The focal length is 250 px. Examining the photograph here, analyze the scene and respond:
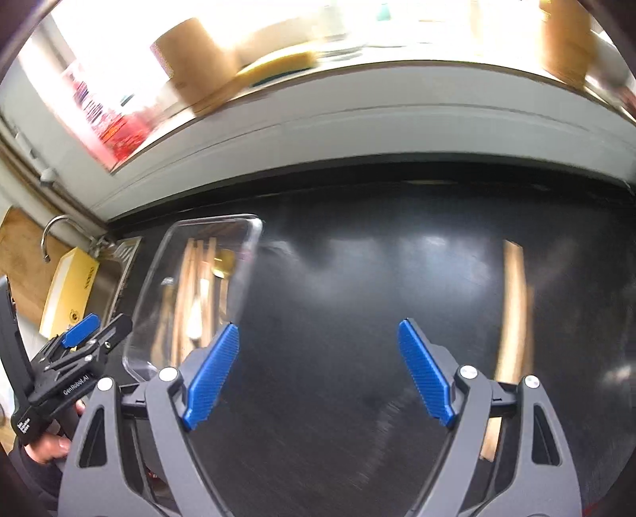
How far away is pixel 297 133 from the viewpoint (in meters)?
0.296

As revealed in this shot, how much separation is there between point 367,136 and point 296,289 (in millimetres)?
217

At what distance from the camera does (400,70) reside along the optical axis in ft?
0.633

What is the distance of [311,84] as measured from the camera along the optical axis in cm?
22.7

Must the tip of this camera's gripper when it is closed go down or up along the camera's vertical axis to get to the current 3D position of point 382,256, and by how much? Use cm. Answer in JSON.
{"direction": "up", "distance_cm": 4.2}

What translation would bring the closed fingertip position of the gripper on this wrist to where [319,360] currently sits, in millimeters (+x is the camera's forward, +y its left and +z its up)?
(117, 1, -68)

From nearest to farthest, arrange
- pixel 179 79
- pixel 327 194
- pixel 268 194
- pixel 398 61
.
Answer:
1. pixel 398 61
2. pixel 179 79
3. pixel 327 194
4. pixel 268 194

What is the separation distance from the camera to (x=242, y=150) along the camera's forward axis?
334mm

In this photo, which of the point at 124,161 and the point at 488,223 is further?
the point at 124,161

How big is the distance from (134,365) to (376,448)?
362 mm

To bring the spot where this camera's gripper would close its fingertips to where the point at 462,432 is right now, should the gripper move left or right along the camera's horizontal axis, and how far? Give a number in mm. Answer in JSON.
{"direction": "right", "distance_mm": 38}

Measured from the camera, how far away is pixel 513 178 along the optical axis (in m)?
0.255

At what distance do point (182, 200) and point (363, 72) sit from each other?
1.369ft

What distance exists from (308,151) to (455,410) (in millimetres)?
340

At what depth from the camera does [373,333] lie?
9.55 inches

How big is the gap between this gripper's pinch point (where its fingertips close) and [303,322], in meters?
0.148

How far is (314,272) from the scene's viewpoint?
29.9cm

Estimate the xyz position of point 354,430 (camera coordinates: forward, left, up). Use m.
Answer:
(0.200, -0.035, -0.167)

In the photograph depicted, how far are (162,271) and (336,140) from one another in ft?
1.128

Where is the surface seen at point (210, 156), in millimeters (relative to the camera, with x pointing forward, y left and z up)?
(347, 178, 174)

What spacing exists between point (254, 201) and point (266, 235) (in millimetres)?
87

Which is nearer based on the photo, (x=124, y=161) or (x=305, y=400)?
(x=305, y=400)

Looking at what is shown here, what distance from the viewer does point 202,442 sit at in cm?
22.9

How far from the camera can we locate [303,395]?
0.762ft

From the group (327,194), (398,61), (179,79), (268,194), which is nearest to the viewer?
(398,61)

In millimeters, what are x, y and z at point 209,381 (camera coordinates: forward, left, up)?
(78, 42, -45)

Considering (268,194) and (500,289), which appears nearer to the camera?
(500,289)
